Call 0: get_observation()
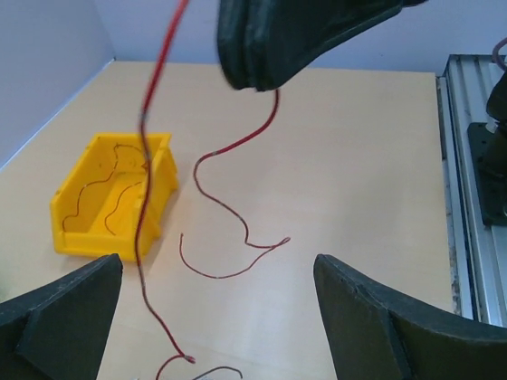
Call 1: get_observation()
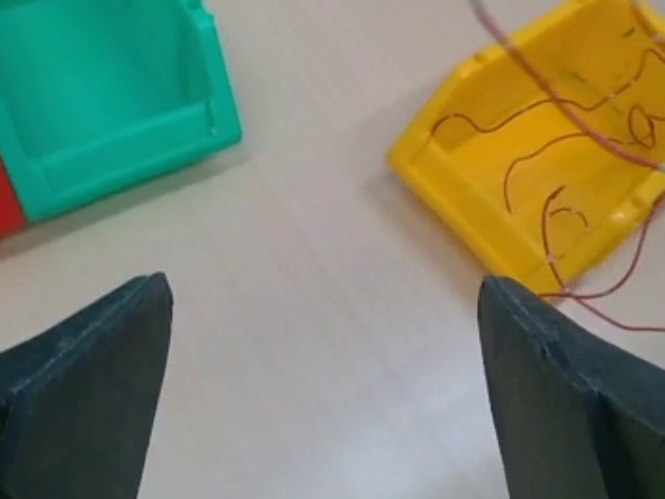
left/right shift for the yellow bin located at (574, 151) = right 15.0 centimetres
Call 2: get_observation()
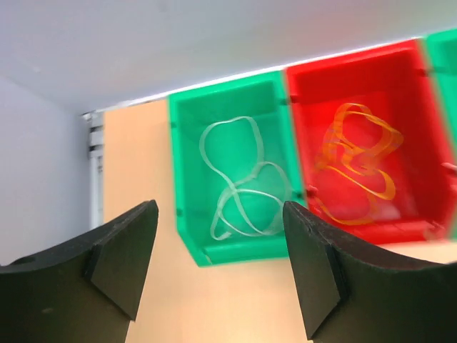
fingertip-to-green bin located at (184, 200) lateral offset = left 3.9 centimetres
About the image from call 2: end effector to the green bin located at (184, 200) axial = 7.2 centimetres
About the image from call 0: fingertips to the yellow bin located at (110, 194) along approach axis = 28.8 centimetres
